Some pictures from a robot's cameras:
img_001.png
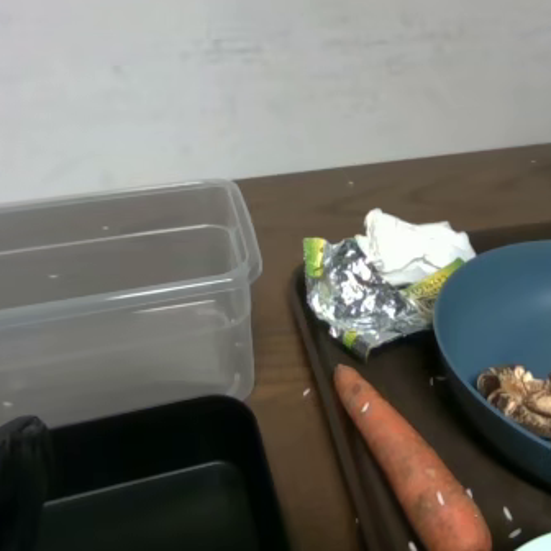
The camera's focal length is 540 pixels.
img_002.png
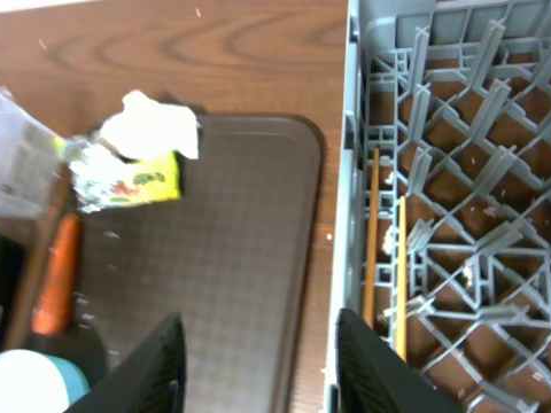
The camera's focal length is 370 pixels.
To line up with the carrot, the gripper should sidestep left.
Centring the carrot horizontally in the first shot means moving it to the left.
